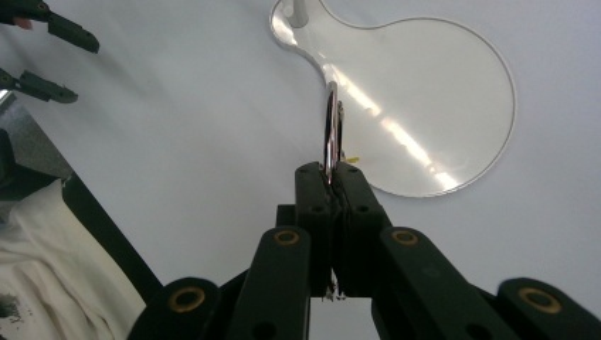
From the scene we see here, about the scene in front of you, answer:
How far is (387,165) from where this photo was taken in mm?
287

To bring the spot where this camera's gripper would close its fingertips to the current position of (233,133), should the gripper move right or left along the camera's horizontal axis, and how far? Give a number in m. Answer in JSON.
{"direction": "left", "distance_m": 0.079}

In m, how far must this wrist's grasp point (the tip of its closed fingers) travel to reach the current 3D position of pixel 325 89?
0.215

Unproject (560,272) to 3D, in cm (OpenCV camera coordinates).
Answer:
(23.2, 9.2, 27.3)

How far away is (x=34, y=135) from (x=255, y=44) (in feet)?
3.949

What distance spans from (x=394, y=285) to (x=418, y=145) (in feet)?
0.803

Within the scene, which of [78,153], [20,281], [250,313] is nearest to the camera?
[250,313]

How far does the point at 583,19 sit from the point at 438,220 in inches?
8.67

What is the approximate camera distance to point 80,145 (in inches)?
13.85

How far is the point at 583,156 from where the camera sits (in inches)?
10.70

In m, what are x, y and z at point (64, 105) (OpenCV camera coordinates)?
(-0.274, -0.075, 0.356)

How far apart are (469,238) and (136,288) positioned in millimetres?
405

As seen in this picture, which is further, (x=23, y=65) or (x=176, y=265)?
(x=23, y=65)

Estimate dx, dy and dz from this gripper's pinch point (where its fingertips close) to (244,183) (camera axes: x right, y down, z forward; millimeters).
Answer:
(-66, 8, 208)

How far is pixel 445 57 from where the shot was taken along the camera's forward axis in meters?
0.290

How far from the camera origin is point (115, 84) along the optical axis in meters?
0.346

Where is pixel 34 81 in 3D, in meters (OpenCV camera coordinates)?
(-0.219, -0.073, 0.253)

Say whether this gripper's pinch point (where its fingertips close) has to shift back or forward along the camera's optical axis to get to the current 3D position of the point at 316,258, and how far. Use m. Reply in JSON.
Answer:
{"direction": "back", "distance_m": 0.032}

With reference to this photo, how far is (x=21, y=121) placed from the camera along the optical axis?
3.658ft

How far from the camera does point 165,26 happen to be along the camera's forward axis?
13.30 inches

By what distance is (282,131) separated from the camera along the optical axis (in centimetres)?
31.5

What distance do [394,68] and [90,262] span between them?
0.445 meters

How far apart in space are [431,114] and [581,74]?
0.134 metres

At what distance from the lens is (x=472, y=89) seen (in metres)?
0.285

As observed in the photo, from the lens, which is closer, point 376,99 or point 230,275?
point 376,99

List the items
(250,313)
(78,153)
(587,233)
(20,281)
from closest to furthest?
(250,313)
(587,233)
(78,153)
(20,281)
